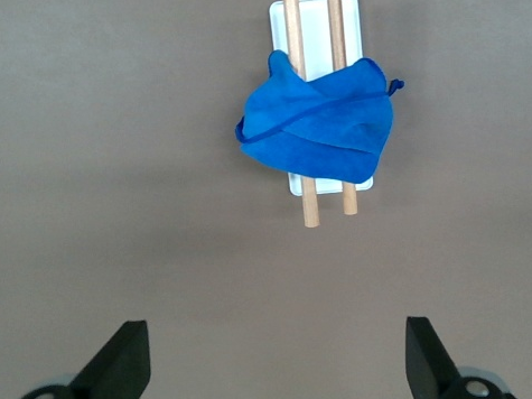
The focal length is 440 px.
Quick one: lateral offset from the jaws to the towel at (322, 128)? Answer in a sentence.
Lining my fingers up with the towel at (322, 128) takes a sideways move of 0.024 m right.
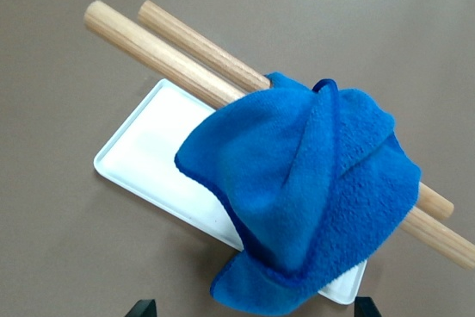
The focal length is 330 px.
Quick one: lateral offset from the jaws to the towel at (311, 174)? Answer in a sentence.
Lining my fingers up with the towel at (311, 174) takes a sideways move of 0.024 m right.
